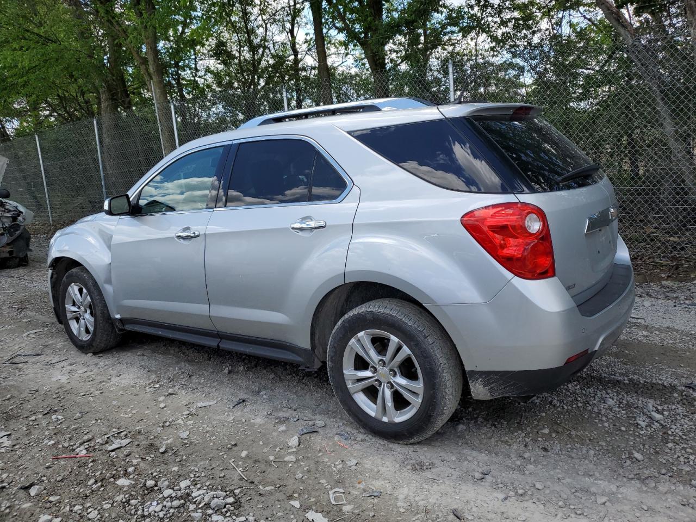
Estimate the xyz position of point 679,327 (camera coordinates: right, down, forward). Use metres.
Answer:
(2.73, 0.54, 4.52)

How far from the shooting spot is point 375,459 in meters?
2.85

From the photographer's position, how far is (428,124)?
2.92m

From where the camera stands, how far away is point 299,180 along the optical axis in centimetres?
331

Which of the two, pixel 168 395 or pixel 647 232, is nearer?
pixel 168 395

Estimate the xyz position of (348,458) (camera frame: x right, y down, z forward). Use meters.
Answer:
(0.00, 1.03, 2.87)

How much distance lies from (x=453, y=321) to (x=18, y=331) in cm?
481

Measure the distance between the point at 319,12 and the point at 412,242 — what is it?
13330 mm

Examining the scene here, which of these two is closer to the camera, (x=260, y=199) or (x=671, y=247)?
(x=260, y=199)

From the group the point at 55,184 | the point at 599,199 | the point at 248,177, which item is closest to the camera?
the point at 599,199

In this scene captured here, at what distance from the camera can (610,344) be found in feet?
9.49

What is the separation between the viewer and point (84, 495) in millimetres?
2662

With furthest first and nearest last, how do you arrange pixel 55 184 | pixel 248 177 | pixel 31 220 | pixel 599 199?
pixel 55 184, pixel 31 220, pixel 248 177, pixel 599 199

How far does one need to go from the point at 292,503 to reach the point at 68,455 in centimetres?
140

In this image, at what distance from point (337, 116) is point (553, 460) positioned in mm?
2224

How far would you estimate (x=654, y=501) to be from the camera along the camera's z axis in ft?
7.73

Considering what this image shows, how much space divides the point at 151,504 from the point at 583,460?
6.86 ft

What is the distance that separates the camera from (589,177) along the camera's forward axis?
10.1 ft

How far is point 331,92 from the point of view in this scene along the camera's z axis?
866 cm

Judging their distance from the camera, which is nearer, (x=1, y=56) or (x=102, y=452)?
(x=102, y=452)

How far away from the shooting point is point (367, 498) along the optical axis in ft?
8.27

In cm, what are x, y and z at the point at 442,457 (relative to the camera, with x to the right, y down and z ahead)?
(49, 102, 284)

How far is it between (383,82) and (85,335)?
5.40 m
